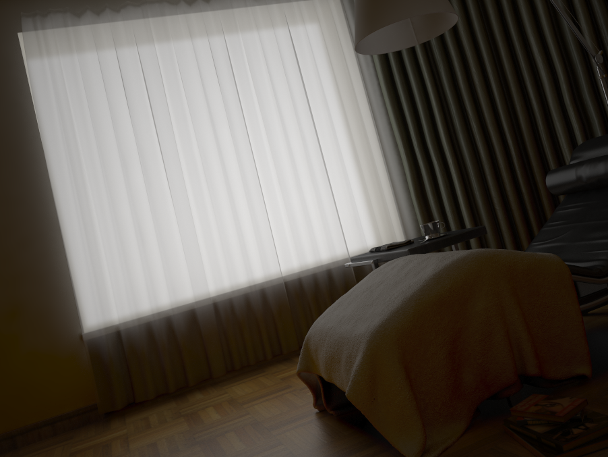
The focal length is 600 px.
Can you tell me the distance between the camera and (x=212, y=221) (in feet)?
11.8

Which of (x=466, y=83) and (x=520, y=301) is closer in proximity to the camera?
(x=520, y=301)

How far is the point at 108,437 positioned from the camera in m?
2.98

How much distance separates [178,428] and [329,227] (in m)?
1.53

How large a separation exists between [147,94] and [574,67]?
2.54 m

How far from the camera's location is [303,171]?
12.5 feet

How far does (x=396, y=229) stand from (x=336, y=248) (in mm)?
458

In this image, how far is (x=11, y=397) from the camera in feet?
10.7

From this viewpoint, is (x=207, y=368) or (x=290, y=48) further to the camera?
(x=290, y=48)

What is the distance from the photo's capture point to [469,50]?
3.64 meters

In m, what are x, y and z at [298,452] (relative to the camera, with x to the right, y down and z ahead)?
(-0.02, 0.76, 2.10)

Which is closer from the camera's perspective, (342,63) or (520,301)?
(520,301)

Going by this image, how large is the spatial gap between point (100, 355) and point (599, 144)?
2765 millimetres

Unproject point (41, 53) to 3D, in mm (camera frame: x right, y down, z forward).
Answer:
(-1494, -992, 3345)

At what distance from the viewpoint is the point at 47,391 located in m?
3.32

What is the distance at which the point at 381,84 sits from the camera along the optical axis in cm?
391

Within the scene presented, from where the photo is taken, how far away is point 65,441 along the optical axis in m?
3.13

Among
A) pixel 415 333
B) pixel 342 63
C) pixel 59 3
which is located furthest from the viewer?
pixel 342 63

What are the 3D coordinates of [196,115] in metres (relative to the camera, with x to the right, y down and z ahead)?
(-0.65, -0.68, 3.59)

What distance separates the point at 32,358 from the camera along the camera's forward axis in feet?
10.8

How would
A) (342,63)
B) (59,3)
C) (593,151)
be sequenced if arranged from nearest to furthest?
(593,151) → (59,3) → (342,63)

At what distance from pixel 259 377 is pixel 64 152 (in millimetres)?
1657

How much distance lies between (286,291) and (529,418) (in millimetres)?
2145
